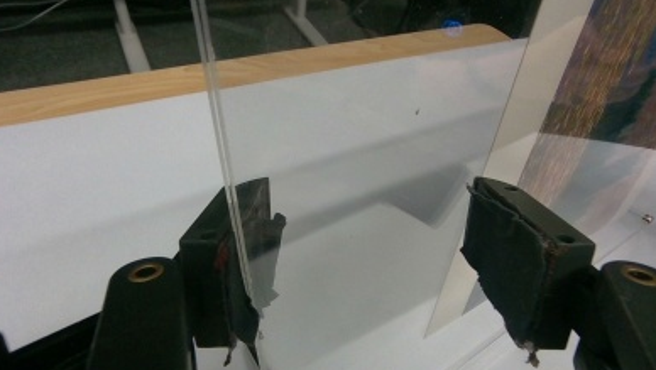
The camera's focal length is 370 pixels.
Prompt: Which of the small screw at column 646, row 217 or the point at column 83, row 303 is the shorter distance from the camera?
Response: In the depth comparison of the small screw at column 646, row 217 and the point at column 83, row 303, the closer one is the point at column 83, row 303.

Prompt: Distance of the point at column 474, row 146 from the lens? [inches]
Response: The point at column 474, row 146 has a depth from the camera of 4.0 inches.

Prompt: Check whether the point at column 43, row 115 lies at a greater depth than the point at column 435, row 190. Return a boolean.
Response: true

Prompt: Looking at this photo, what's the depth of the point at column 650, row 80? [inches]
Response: The distance between the lens and the point at column 650, row 80 is 6.3 inches.

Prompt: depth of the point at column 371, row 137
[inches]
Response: The camera sees the point at column 371, row 137 at a depth of 3.2 inches.

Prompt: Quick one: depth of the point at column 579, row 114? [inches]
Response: The z-distance from the camera to the point at column 579, row 114 is 5.4 inches.

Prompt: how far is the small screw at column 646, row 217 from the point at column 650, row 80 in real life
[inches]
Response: The point at column 650, row 80 and the small screw at column 646, row 217 are 8.5 inches apart.

